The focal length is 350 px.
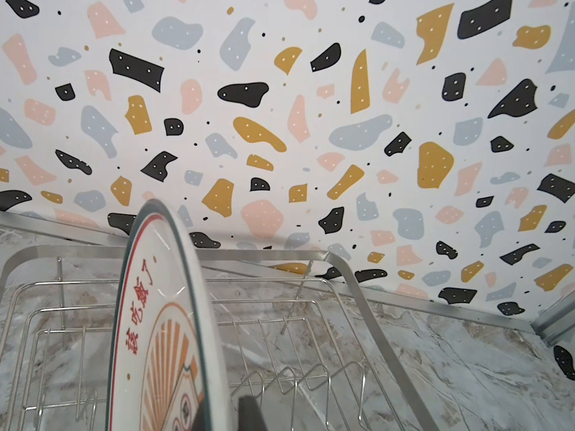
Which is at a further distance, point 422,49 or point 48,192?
point 48,192

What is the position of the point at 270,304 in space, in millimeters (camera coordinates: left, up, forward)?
(25, -106, 437)

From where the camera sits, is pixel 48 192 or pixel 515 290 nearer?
pixel 48 192

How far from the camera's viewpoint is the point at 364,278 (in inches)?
21.57

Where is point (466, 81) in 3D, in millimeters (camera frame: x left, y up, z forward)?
(-173, 125, 381)

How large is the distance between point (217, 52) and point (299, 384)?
33.0 centimetres

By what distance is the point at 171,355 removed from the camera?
142mm

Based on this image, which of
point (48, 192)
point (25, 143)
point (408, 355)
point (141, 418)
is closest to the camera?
point (141, 418)

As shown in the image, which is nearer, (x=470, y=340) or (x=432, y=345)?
(x=432, y=345)

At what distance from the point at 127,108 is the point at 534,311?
0.679m

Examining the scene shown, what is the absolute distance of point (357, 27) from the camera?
335 millimetres

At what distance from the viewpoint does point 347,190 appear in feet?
1.466

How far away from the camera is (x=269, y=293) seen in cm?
45.0

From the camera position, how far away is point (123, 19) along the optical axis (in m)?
0.296

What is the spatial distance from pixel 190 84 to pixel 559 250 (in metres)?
0.540

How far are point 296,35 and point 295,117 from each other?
0.077 m

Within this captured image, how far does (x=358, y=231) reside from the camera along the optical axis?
490mm

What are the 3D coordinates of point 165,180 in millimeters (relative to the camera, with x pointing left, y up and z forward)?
(152, 41, 405)

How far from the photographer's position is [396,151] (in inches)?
16.59

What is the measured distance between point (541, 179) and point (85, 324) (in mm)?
542

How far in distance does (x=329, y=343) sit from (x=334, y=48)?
1.007 feet

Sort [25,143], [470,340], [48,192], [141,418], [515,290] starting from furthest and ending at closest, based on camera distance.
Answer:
[515,290]
[470,340]
[48,192]
[25,143]
[141,418]

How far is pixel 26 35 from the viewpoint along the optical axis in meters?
0.288
